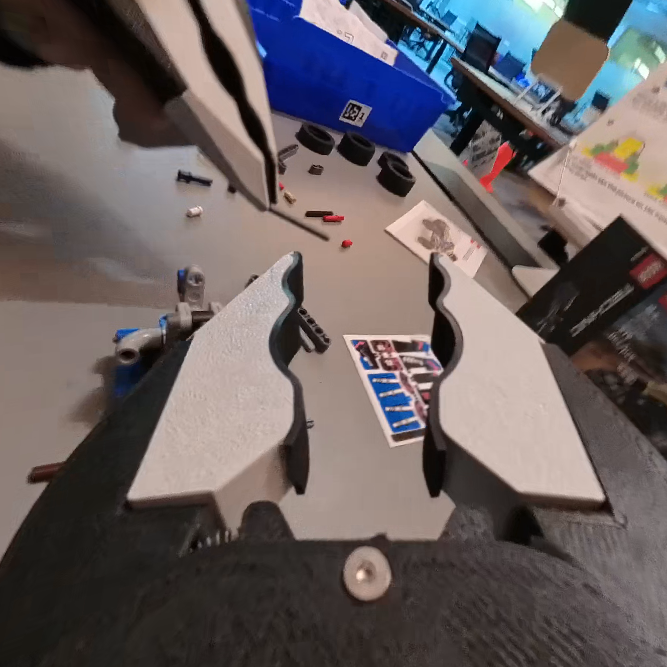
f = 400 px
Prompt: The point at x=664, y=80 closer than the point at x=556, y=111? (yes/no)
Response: Yes.

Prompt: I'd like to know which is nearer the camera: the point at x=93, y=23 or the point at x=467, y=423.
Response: point at x=467, y=423

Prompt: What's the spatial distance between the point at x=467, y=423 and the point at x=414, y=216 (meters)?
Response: 0.416

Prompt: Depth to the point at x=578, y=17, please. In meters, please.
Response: 1.521

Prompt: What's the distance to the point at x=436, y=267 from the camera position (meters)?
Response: 0.118

